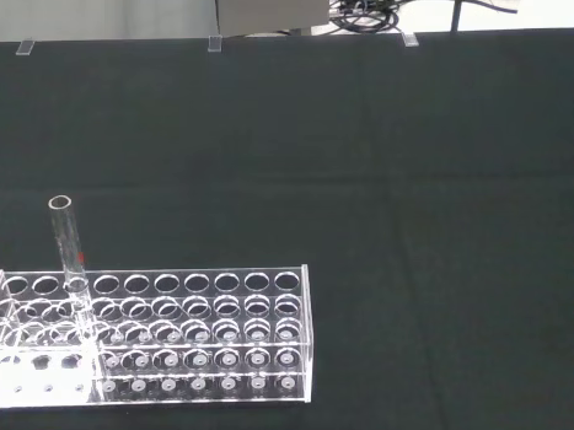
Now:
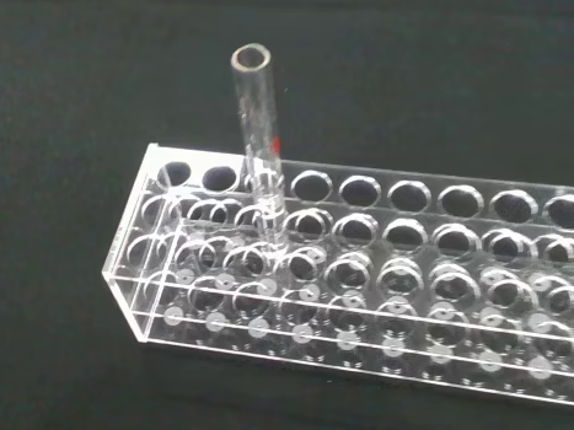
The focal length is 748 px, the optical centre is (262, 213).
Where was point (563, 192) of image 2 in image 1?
[254, 271]
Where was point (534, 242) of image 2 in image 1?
[241, 303]
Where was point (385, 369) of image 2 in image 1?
[164, 397]
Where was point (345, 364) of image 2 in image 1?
[137, 399]
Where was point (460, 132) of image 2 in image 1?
[210, 255]
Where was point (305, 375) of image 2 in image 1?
[110, 412]
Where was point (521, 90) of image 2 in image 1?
[247, 227]
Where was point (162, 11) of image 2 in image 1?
[0, 197]
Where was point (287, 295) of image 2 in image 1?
[95, 357]
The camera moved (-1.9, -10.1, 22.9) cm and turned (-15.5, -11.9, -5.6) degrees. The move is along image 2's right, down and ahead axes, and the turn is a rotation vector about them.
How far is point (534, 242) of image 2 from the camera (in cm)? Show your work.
Match in image 1: (241, 303)
Lens distortion: small
Corrected for the turn = (241, 303) rotated by (15.5, 11.9, 5.6) degrees = (400, 104)
Parallax in y = 104 - 242 = -138 px
Pixels from centre = 104 - 213 = -109 px
Depth = (focal length * move down - pixels from centre * move ahead) / parallax = (748 * (-10.1) - (-109) * 22.9) / (-138) = (-7554.8 - (-2496.1)) / (-138) = -5058.7 / (-138) = 36.7 cm
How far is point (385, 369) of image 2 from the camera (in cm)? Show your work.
Match in image 1: (164, 397)
Lens distortion: small
Corrected for the turn = (164, 397) rotated by (15.5, 11.9, 5.6) degrees = (314, 188)
Parallax in y = 188 - 369 = -181 px
Pixels from centre = 188 - 213 = -25 px
Depth = (focal length * move down - pixels from centre * move ahead) / parallax = (748 * (-10.1) - (-25) * 22.9) / (-181) = (-7554.8 - (-572.5)) / (-181) = -6982.3 / (-181) = 38.6 cm
